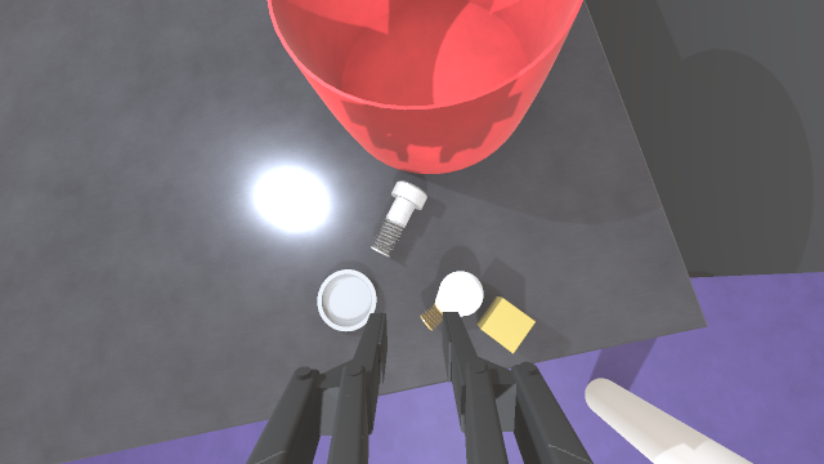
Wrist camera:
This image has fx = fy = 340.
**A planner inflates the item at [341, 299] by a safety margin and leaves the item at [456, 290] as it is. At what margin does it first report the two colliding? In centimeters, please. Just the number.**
4.2

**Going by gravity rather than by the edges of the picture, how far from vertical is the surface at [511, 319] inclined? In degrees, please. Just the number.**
90

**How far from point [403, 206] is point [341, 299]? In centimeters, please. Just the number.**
10.4

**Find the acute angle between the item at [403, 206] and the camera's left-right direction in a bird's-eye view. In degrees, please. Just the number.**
63

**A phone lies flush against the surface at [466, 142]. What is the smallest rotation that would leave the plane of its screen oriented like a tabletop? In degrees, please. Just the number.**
87

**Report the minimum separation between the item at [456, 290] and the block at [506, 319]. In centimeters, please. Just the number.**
0.8

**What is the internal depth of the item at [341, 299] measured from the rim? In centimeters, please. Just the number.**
0.7

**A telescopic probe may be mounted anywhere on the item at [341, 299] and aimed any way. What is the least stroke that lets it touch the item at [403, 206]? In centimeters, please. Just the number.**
2.4

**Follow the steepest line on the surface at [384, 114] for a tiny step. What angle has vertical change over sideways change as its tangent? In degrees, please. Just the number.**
89

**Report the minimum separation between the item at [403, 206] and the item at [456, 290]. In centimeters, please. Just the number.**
5.1

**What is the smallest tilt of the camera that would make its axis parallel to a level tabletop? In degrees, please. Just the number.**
79

